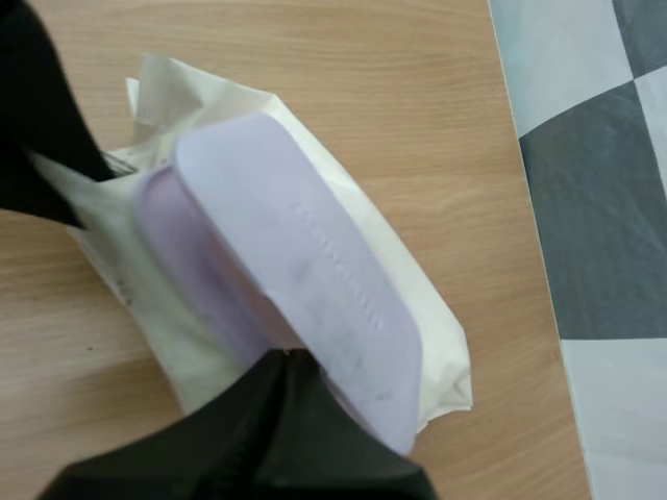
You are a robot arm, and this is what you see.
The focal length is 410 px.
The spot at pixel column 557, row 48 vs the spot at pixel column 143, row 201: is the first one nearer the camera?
no

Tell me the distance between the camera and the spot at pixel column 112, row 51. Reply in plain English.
About 20.4 cm.

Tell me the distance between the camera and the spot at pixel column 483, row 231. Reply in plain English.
It's about 27.9 cm away.

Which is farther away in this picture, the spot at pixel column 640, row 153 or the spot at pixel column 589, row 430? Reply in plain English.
My answer is the spot at pixel column 589, row 430.

